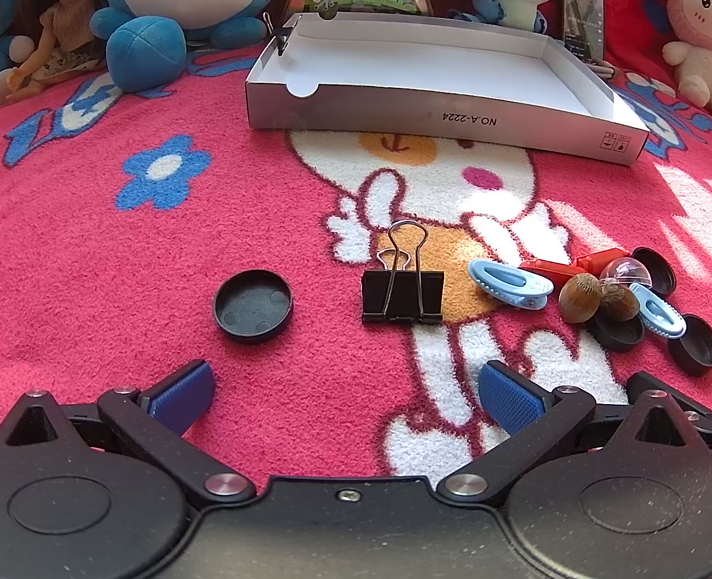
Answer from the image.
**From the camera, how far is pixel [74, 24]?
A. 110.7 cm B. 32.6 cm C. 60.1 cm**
B

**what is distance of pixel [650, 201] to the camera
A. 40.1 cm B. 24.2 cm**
B

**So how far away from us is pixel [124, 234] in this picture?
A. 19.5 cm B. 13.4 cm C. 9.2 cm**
A

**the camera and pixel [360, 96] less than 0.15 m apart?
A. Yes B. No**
B

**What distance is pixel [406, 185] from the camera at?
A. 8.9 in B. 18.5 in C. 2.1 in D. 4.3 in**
A

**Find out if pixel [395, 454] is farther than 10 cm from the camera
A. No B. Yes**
B

